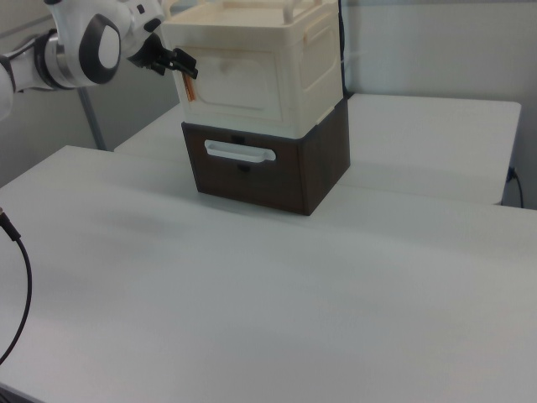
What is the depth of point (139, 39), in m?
0.957
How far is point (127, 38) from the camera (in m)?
0.938
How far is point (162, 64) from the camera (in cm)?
105.9
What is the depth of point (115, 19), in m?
0.902
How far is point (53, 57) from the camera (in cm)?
86.0
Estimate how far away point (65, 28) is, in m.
0.839
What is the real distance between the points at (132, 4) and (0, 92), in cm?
36.9
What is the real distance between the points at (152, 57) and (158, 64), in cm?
3.9
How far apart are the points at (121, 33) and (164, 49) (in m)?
0.126
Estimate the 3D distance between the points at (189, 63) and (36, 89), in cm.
30.7
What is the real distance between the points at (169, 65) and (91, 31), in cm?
23.4
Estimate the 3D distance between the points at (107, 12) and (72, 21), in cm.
7.1
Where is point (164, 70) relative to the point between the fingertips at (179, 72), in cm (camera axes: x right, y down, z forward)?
-3.8, -0.8, 1.7
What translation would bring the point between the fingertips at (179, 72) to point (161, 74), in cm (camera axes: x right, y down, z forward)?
-4.2, 0.1, 1.2
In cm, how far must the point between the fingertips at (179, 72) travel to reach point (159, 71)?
4.5
